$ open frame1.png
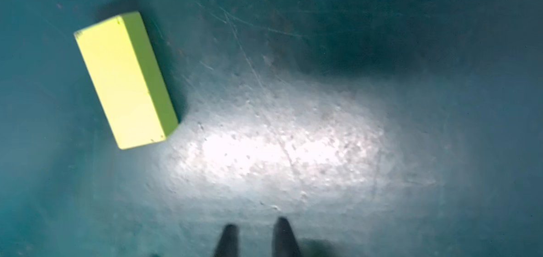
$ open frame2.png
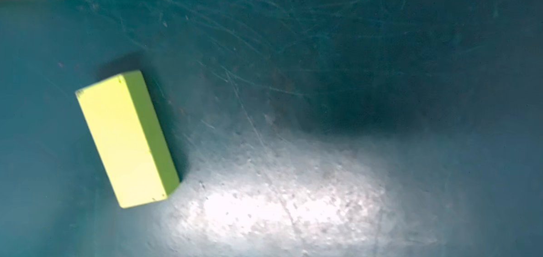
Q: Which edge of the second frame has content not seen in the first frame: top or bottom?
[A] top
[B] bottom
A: A
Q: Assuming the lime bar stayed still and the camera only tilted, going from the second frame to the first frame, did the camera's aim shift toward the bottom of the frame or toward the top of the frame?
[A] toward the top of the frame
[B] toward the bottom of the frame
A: B
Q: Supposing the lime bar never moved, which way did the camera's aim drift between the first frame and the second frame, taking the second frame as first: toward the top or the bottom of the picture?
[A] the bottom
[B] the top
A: A
